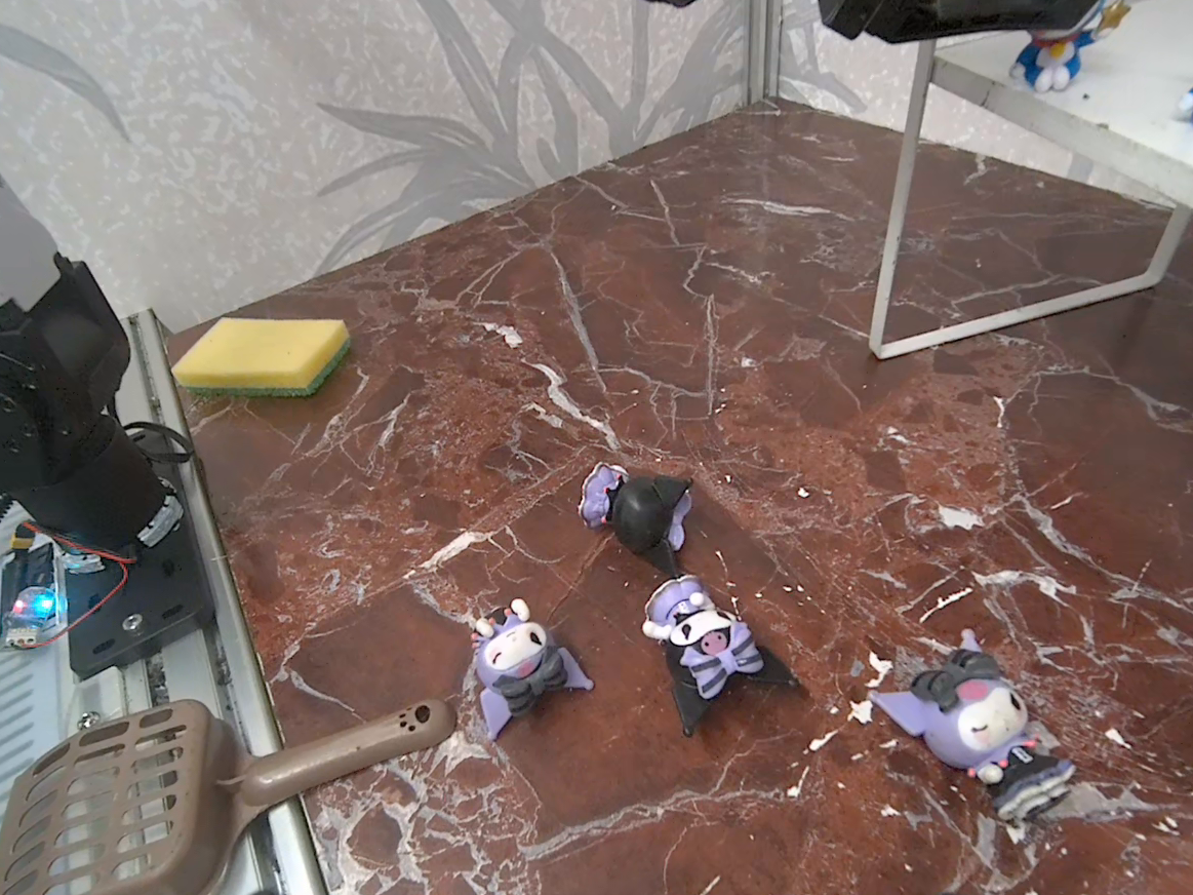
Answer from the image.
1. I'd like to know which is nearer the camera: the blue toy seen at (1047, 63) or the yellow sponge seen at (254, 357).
blue toy
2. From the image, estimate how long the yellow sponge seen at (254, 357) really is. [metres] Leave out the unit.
0.126
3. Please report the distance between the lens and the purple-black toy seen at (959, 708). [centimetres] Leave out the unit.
25.9
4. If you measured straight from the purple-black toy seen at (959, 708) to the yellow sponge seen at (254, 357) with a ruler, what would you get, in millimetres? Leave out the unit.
507
